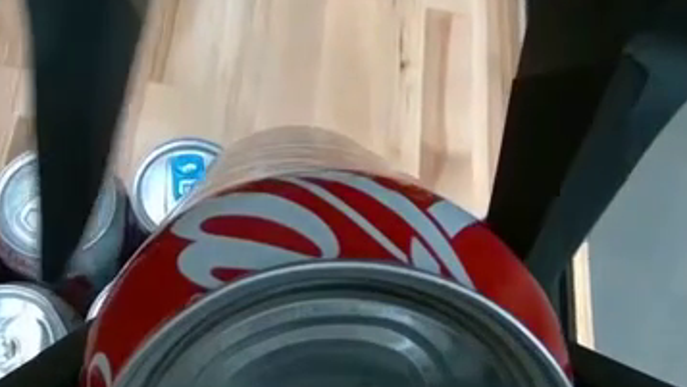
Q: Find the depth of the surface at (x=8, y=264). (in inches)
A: 10.2 inches
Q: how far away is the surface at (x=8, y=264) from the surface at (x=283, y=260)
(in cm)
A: 24.2 centimetres
